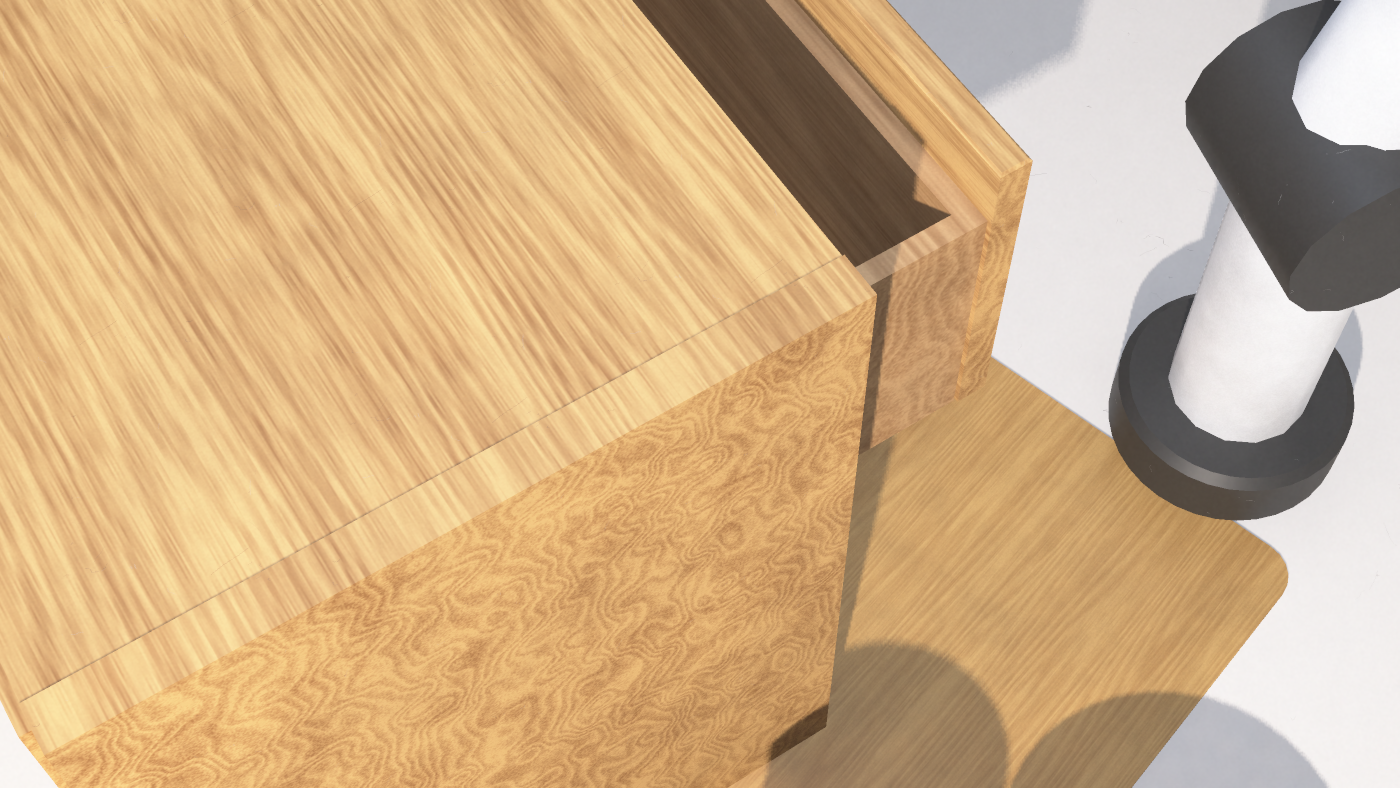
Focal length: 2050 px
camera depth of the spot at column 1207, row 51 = 102.8 cm
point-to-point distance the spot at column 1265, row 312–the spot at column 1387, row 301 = 18.8 cm
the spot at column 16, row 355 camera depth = 56.2 cm
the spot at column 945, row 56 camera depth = 102.8 cm
